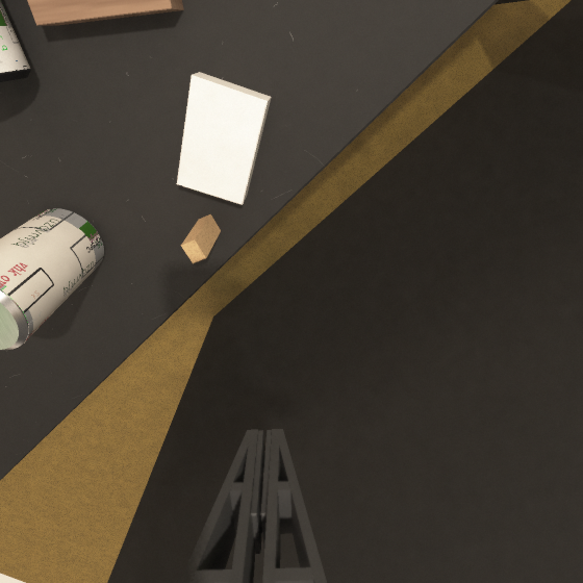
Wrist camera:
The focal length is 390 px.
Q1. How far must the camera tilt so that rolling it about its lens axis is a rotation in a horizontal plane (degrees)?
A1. About 34 deg.

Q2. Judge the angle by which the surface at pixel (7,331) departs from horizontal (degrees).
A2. About 0 deg.

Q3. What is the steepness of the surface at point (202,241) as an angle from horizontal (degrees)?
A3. About 89 deg.

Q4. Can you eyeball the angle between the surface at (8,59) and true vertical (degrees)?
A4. About 7 deg.

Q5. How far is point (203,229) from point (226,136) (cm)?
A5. About 7.6 cm.

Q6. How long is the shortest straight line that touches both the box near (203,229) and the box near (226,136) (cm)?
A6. About 2.6 cm.

